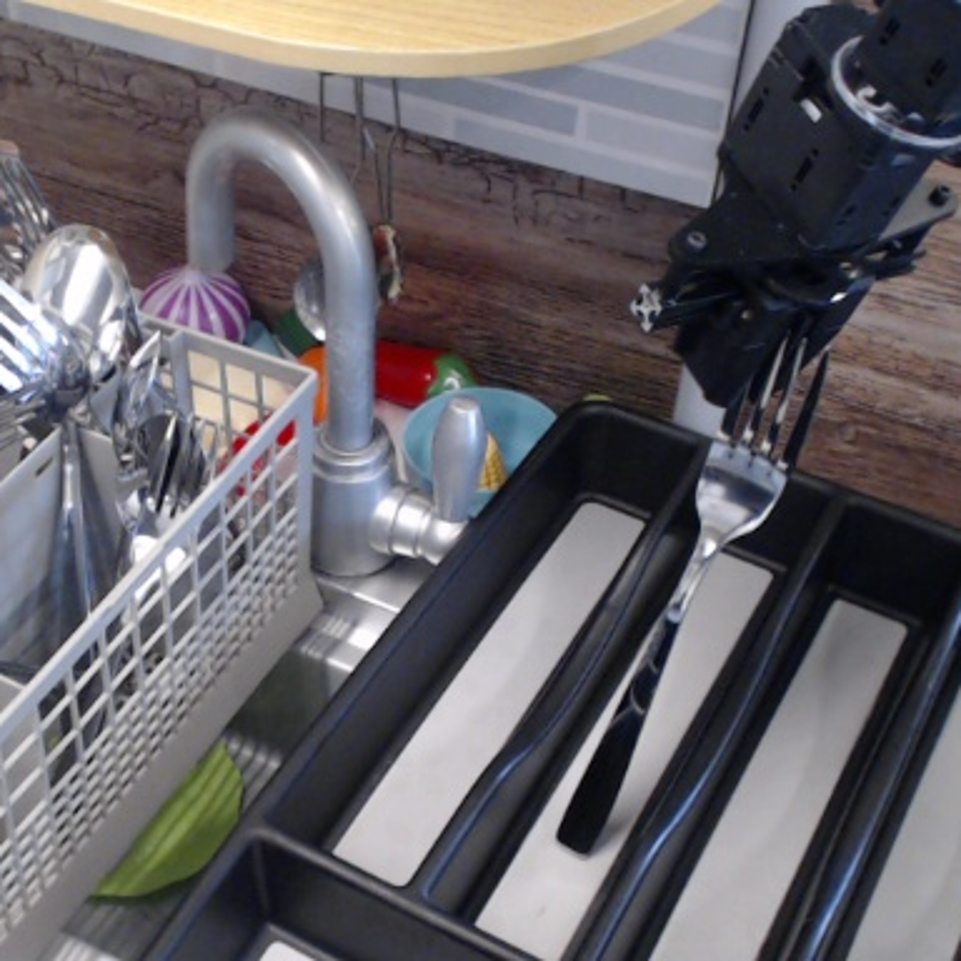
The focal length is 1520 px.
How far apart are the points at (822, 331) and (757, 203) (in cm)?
5.0
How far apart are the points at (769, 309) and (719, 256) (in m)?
0.028
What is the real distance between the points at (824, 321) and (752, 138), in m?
0.059
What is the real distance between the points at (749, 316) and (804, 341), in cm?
3.4
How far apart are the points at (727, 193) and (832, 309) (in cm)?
4.9
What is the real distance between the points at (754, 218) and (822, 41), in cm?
4.8
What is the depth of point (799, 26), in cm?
40.1
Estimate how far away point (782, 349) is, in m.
0.463
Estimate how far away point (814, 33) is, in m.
0.396
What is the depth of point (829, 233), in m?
0.409
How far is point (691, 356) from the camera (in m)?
0.469
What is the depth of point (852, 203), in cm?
40.1
